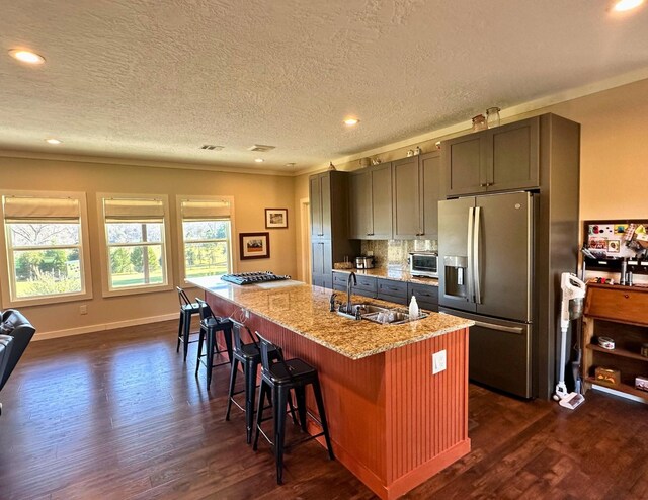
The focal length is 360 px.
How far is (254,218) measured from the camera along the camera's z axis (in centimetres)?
682

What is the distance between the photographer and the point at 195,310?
4062 mm

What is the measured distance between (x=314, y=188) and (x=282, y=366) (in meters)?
3.90

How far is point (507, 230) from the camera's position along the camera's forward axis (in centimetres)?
299

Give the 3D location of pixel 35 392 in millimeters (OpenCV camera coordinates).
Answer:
(-2749, 1358, 3434)

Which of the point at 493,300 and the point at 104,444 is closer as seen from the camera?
the point at 104,444

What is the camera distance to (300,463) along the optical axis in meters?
2.29

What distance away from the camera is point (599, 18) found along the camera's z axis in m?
2.04

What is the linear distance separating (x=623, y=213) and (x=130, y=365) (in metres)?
5.01

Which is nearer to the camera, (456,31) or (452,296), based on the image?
(456,31)

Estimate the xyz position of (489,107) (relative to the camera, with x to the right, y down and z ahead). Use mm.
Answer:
(1624, -1396, 3529)

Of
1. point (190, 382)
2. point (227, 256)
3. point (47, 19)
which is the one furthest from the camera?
point (227, 256)

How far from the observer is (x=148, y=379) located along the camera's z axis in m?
3.67

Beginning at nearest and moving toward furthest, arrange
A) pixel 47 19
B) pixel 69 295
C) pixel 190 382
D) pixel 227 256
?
pixel 47 19
pixel 190 382
pixel 69 295
pixel 227 256

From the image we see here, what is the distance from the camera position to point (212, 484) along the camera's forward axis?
2.12m

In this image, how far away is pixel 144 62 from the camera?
2420mm

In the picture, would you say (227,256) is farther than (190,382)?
Yes

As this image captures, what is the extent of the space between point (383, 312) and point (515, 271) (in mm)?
1256

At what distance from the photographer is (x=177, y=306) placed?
6125 millimetres

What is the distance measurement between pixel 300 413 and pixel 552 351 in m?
2.15

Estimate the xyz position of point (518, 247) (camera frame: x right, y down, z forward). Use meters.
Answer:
(1.59, -0.02, 2.93)

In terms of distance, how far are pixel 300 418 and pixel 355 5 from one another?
2.64 meters

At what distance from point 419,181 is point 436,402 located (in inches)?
109
